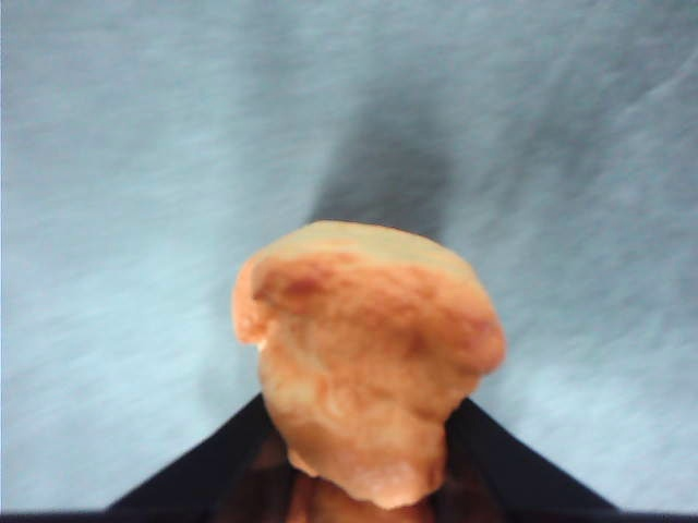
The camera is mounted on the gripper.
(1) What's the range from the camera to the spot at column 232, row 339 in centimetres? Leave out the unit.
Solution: 15.0
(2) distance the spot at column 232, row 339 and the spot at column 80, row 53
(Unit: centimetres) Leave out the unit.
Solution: 8.8
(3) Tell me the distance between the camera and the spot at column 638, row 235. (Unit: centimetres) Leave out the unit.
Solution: 12.0
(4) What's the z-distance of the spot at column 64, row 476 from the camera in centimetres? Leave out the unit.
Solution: 18.3
